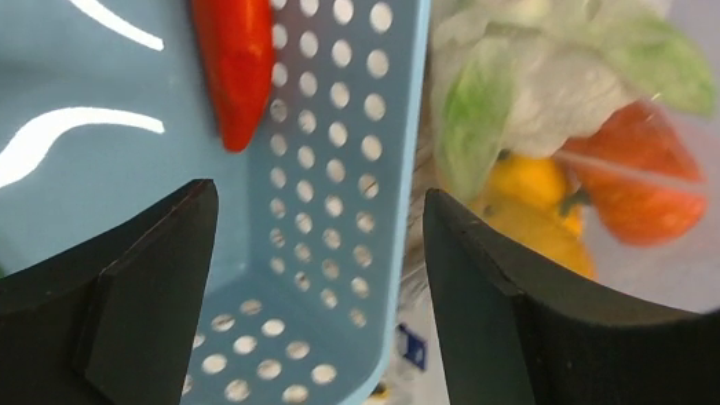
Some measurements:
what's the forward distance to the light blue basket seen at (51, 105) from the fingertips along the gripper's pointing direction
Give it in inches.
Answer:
1.4 in
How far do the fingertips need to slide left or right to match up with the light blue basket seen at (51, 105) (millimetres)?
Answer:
86 mm to the left
